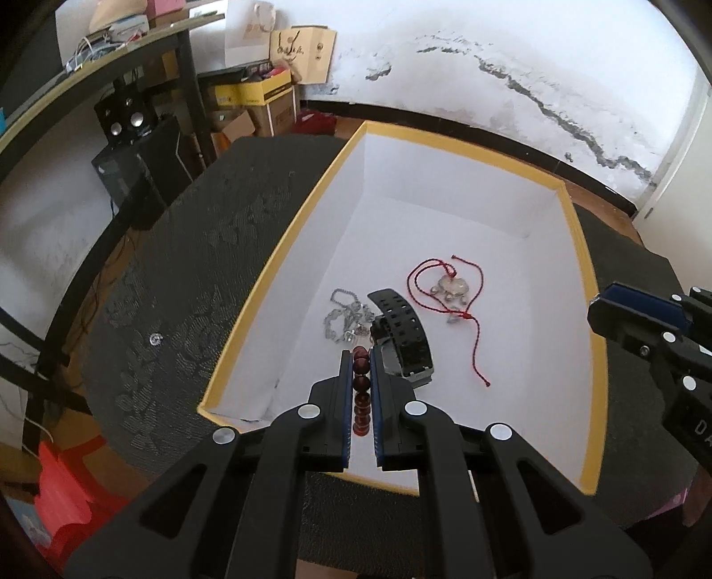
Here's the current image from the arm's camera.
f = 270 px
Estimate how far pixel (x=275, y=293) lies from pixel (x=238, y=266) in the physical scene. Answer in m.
0.139

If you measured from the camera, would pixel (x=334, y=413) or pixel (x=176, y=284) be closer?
pixel (x=334, y=413)

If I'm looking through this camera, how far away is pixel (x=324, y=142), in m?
0.434

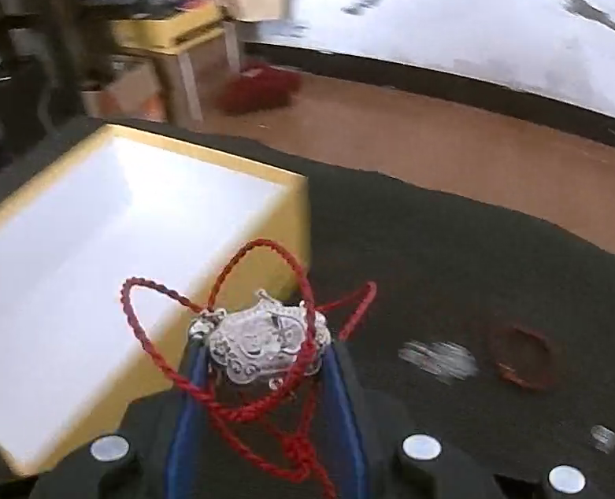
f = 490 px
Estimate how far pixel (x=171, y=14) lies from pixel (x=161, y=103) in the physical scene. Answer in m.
0.302

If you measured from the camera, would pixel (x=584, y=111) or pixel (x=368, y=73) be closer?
pixel (x=584, y=111)

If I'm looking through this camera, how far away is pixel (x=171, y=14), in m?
1.285

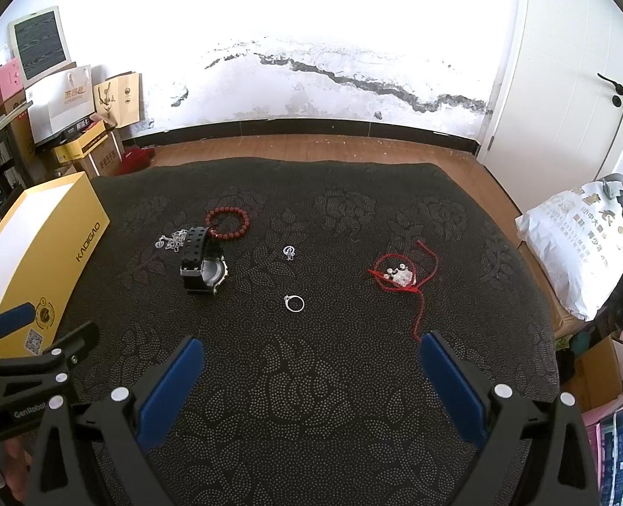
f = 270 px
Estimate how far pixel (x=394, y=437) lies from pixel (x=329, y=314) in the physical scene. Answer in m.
0.141

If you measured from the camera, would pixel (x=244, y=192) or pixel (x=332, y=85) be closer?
pixel (x=244, y=192)

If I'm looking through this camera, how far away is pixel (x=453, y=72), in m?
1.163

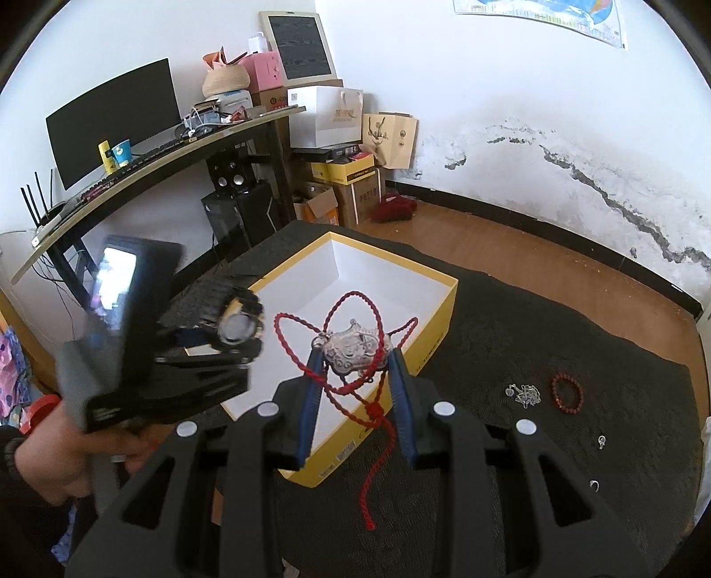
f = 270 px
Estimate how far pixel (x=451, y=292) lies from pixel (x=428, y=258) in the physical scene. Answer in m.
0.247

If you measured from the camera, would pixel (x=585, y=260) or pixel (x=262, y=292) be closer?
pixel (x=262, y=292)

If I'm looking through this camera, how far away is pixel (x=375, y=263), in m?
0.438

